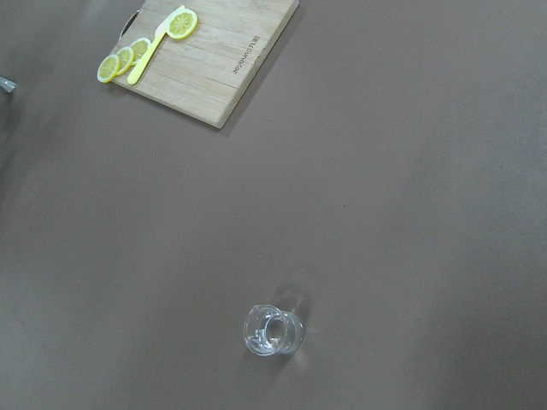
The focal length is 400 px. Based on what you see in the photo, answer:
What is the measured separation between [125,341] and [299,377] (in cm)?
25.4

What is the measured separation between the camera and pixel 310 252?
0.48 meters

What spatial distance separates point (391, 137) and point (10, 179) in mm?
721

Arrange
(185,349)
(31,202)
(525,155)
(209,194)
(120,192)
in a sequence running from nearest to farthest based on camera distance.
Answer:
(525,155) → (185,349) → (209,194) → (120,192) → (31,202)

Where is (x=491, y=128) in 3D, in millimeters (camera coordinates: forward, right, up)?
(443, 244, 84)

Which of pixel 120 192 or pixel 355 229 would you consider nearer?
pixel 355 229

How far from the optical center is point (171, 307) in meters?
0.53

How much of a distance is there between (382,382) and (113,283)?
0.40m

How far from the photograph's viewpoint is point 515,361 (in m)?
0.36

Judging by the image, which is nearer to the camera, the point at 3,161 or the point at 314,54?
the point at 314,54

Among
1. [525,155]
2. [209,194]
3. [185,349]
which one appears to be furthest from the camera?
[209,194]

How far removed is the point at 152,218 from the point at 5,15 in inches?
33.63

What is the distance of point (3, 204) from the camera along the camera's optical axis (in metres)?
0.75

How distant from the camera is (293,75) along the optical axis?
22.84 inches

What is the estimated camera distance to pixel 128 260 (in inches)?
23.04

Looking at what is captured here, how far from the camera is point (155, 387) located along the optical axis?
498 millimetres

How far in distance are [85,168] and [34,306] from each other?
24.0cm

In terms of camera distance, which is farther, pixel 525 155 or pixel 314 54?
pixel 314 54

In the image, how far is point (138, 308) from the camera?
0.55 metres

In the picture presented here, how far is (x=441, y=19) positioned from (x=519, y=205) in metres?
0.27

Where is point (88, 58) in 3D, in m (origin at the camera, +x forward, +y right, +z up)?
(0.808, -0.381, 0.298)

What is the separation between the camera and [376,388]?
0.40 metres

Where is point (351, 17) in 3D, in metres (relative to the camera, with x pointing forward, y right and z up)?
(0.574, 0.112, 0.271)
